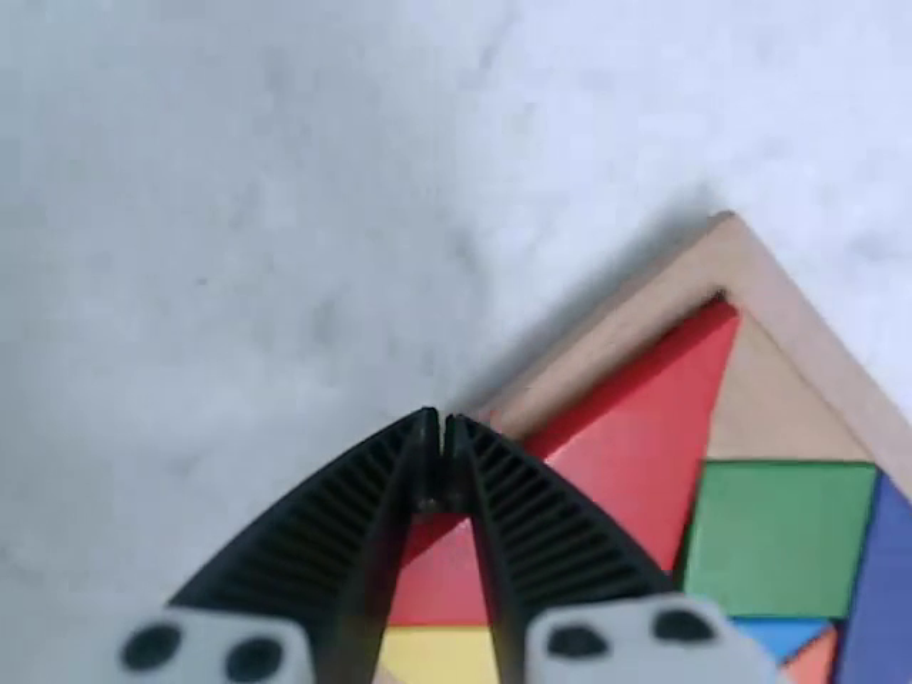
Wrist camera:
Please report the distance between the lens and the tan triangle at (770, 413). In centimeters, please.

13 centimeters

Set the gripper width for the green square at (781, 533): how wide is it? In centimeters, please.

4 centimeters

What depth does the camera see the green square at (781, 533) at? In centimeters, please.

14 centimeters

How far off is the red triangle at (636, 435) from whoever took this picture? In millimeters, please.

127 millimeters

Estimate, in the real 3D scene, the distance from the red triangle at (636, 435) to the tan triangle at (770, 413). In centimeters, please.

3 centimeters

